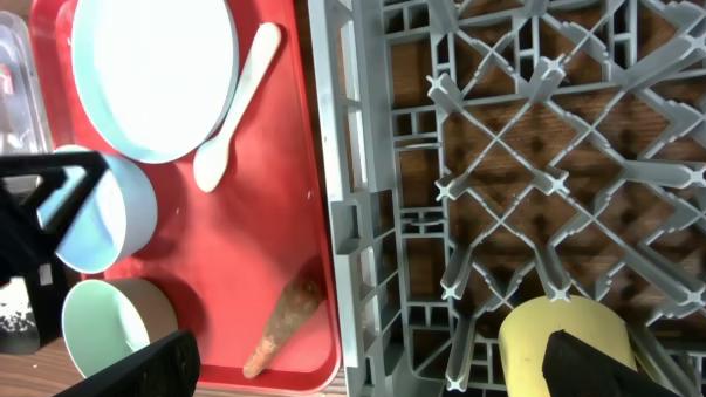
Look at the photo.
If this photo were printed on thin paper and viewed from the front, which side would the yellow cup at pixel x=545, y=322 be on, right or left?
right
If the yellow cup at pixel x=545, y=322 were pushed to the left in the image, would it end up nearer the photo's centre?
yes
